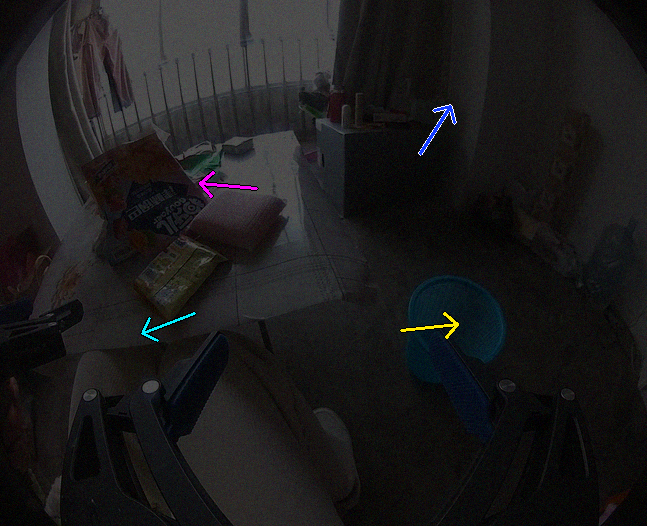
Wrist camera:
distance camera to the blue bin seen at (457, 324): 0.63m
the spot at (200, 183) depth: 0.34m
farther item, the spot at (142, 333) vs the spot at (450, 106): the spot at (450, 106)
